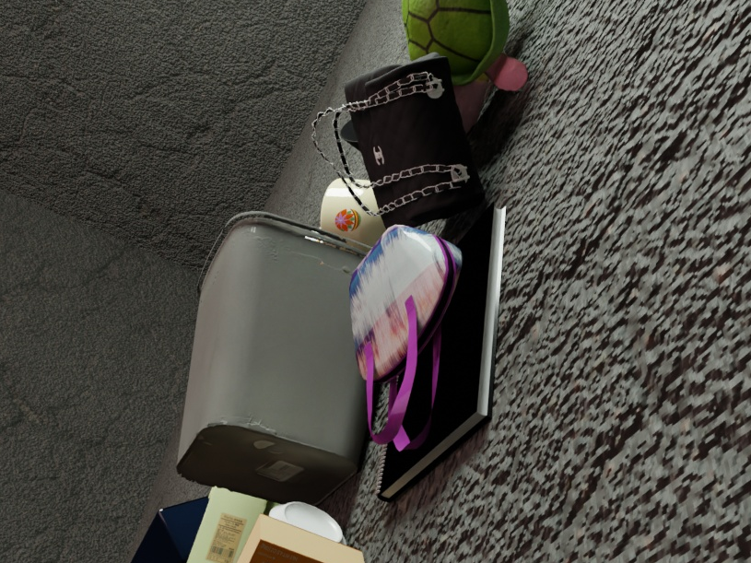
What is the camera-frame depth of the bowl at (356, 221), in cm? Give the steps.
Opposite edges: (362, 179), (362, 255)
Real size across the view: about 8.3 cm
Size in pixels = 255 - 179 = 76 px
Focal length: about 850 px
Distance from the camera = focal length * real size / size in pixels = 850 * 8.3 / 76 = 92.8 cm
